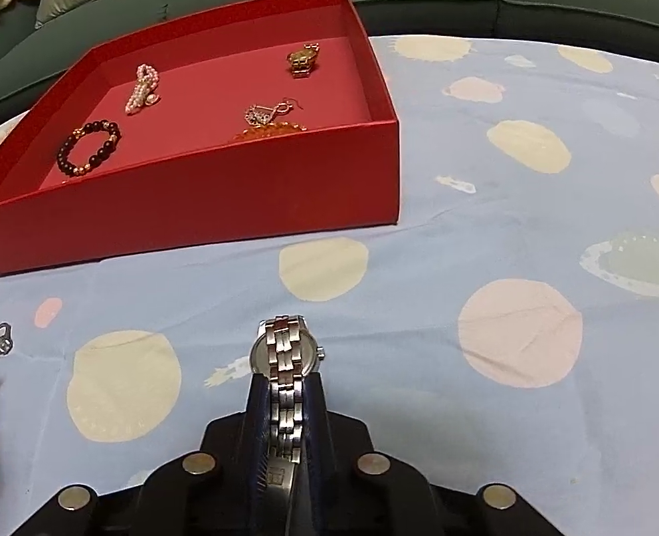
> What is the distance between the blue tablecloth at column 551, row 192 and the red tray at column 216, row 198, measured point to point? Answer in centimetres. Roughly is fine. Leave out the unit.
15
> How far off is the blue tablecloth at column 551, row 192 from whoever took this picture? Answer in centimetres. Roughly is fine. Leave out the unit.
17
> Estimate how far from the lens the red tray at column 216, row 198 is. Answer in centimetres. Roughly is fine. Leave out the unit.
15
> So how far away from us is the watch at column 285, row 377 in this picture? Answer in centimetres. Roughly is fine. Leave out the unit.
12
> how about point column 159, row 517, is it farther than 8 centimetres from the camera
No.
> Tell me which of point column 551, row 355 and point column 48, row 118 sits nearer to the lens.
point column 551, row 355
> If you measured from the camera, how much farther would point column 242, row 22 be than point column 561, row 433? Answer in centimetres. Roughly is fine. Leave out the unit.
19
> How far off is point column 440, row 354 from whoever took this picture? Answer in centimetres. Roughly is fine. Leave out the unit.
13
